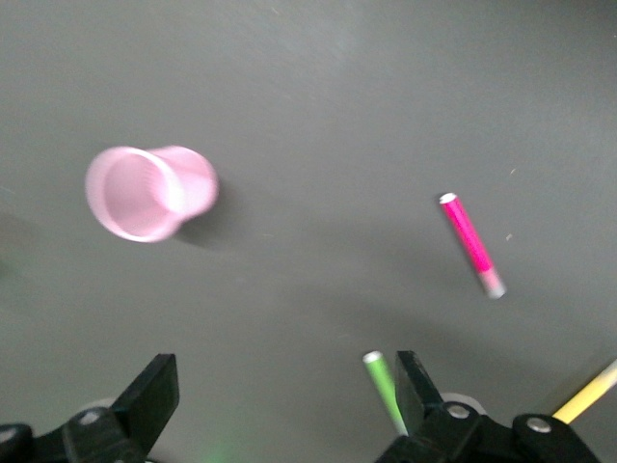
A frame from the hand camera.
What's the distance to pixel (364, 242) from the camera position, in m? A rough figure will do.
0.43 m
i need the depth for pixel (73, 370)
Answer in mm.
540 mm
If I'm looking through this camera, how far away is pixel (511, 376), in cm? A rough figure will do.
45 cm
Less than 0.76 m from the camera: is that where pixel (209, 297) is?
Yes
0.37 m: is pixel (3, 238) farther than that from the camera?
Yes
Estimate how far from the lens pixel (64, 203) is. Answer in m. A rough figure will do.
0.47 m
